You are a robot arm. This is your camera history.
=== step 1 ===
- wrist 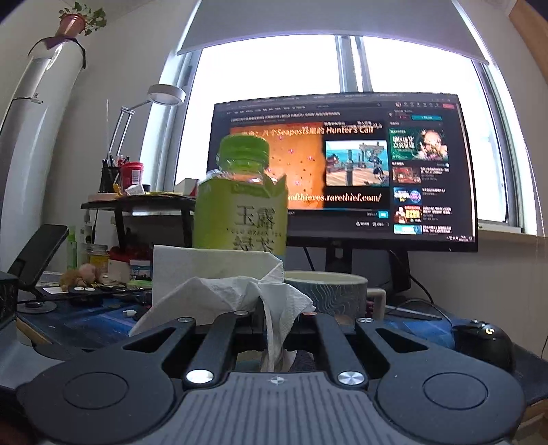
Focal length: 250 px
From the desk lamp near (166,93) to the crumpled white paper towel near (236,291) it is 0.561 meters.
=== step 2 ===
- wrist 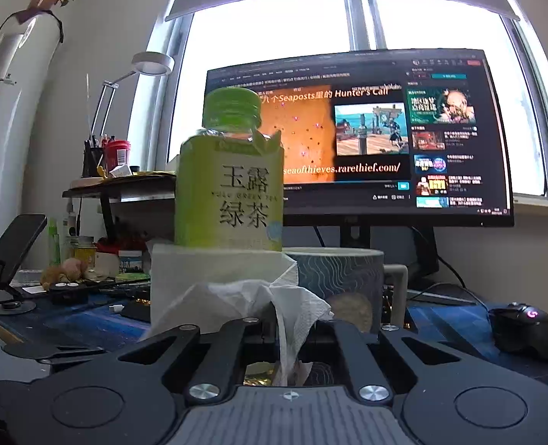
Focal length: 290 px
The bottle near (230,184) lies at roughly 0.157 meters from the camera.
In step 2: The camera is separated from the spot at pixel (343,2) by 0.765 meters.
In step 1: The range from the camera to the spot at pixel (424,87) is 0.703 meters.
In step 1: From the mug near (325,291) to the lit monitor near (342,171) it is 0.371 meters.
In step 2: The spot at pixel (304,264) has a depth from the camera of 0.169 meters.
